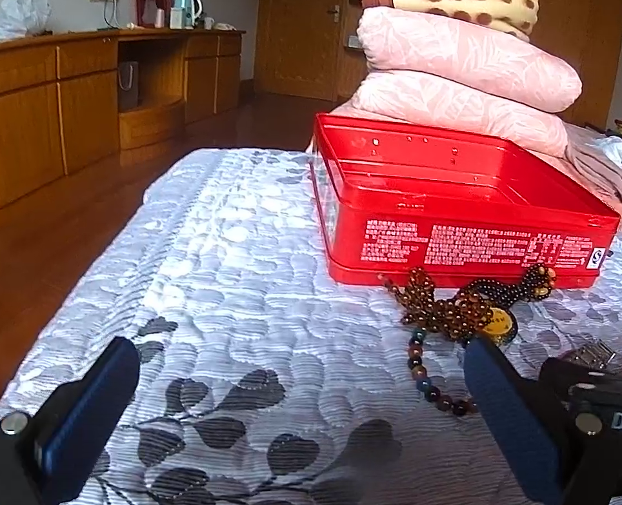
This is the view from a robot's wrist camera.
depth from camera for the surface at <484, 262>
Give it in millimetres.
261 millimetres

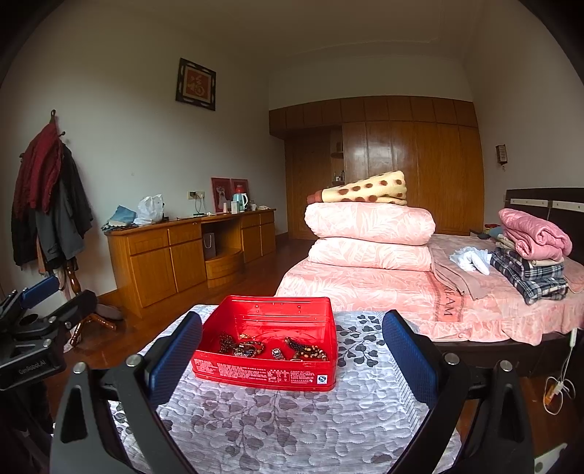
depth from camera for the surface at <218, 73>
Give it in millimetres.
2365 millimetres

